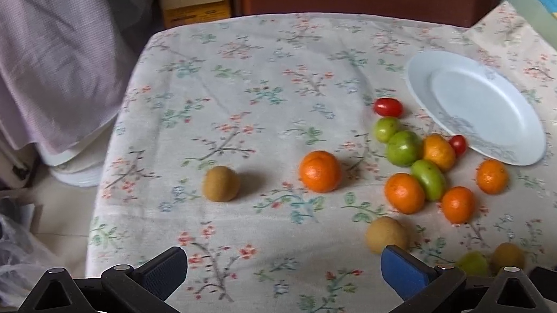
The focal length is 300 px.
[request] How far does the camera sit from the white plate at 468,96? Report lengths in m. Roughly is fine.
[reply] 0.32
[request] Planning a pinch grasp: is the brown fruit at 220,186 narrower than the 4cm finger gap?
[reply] Yes
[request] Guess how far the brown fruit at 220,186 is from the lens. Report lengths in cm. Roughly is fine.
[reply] 21
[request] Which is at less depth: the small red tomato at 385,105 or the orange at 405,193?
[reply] orange
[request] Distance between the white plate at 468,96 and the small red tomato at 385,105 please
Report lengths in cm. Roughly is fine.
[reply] 14
